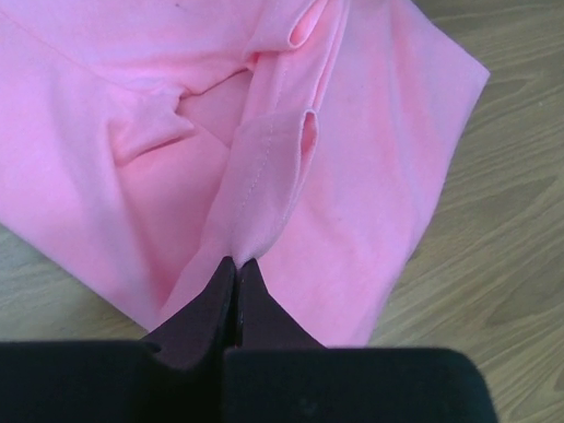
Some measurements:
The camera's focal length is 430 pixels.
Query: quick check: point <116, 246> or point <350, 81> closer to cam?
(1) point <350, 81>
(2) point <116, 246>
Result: (2)
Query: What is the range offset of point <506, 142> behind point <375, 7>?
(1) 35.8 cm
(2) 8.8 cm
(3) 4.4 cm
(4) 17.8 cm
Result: (3)
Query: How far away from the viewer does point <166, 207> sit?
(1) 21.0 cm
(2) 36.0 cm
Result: (1)
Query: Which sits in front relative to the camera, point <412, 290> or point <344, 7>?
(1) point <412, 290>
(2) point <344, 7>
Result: (2)
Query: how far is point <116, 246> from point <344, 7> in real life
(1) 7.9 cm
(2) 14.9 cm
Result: (2)
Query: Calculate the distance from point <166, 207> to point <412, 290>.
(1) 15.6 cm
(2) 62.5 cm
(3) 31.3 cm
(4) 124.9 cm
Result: (1)
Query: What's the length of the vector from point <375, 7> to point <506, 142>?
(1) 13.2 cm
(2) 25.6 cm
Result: (1)
